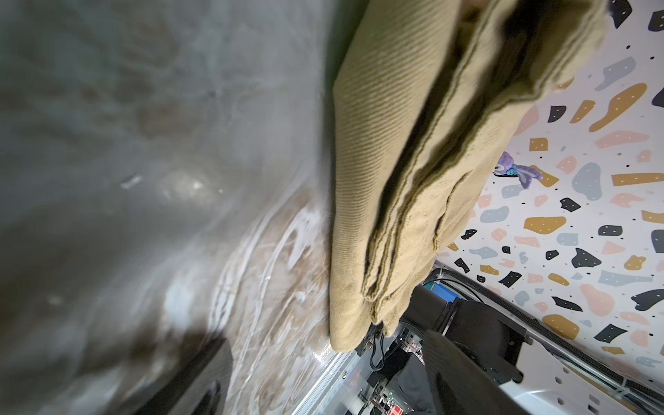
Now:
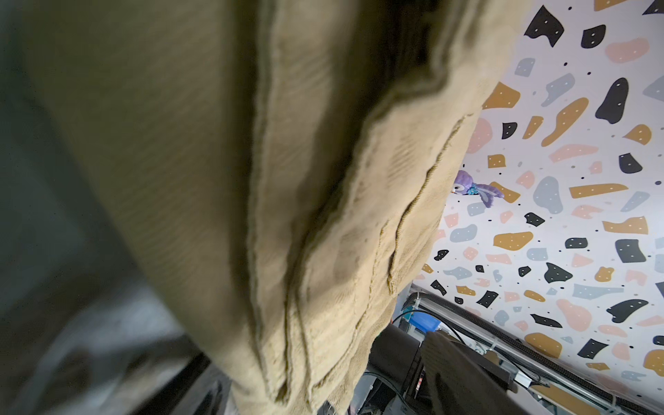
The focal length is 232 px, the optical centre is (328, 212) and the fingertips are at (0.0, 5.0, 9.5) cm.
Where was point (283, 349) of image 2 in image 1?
[381, 257]
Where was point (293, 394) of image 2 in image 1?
[377, 294]
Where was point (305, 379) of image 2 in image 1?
[384, 288]
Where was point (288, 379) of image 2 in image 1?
[378, 280]
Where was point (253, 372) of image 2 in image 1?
[360, 265]
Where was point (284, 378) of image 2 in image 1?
[376, 279]
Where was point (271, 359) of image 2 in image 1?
[372, 258]
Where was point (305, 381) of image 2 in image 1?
[383, 289]
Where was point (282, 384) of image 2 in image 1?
[373, 283]
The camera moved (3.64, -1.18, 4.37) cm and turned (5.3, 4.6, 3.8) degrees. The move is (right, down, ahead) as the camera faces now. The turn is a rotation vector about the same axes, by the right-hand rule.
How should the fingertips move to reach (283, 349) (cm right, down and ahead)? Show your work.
Same point in image 1: (381, 257)
Lens distortion: small
With the camera's turn undone = (381, 257) rotated by (-5.3, -4.6, -3.8) degrees = (366, 276)
Shift in x = 366 − 283 = 83 px
Pixels from centre = 366 − 328 = 38 px
Depth = (focal length × move right − pixels from centre × move ahead) / shift = (232 × 3.64 − 38 × 4.37) / 83 = (844.48 − 166.06) / 83 = 678.42 / 83 = 8.2 cm
Right of the camera ≈ -1.6 cm
Down from the camera ≈ 4.5 cm
From the fingertips = (right, down, depth) − fingertips = (-1.6, 4.5, 8.2) − (0.0, 5.0, 9.5) = (-1.6, -0.5, -1.3) cm
Between the fingers? maybe
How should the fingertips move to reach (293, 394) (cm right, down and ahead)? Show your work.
Same point in image 1: (377, 294)
Lens distortion: small
With the camera's turn undone = (377, 294) rotated by (-5.3, -4.6, -3.8) degrees = (365, 315)
Shift in y = 315 − 394 = -79 px
Pixels from centre = 315 − 212 = 103 px
Depth = (focal length × move down − pixels from centre × move ahead) / shift = (232 × (-1.18) − 103 × 4.37) / (-79) = (-273.76 − 450.11) / (-79) = -723.87 / (-79) = 9.2 cm
Right of the camera ≈ -1.4 cm
Down from the camera ≈ 6.7 cm
From the fingertips = (right, down, depth) − fingertips = (-1.4, 6.7, 9.2) − (0.0, 5.0, 9.5) = (-1.4, 1.7, -0.3) cm
Between the fingers? maybe
